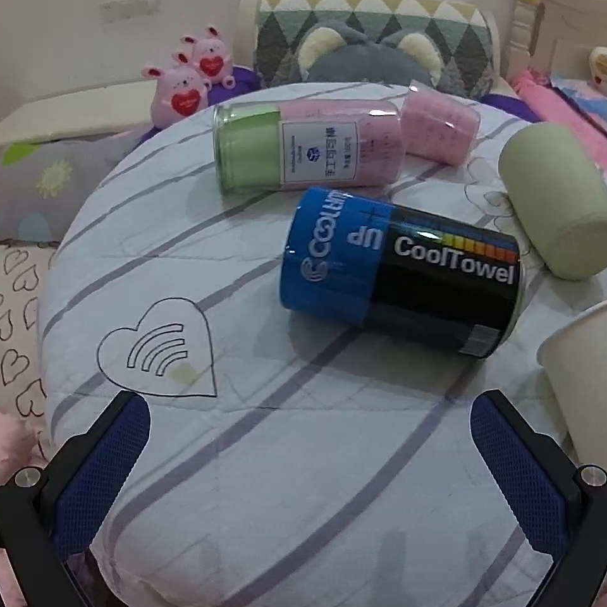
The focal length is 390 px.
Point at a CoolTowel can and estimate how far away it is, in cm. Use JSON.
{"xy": [437, 281], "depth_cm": 16.0}
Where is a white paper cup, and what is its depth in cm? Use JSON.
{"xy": [595, 361], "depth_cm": 13.7}
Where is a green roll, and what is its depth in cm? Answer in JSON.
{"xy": [556, 190], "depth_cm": 21.1}
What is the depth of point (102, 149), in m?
0.877
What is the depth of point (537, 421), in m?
0.163
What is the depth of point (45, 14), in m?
0.966
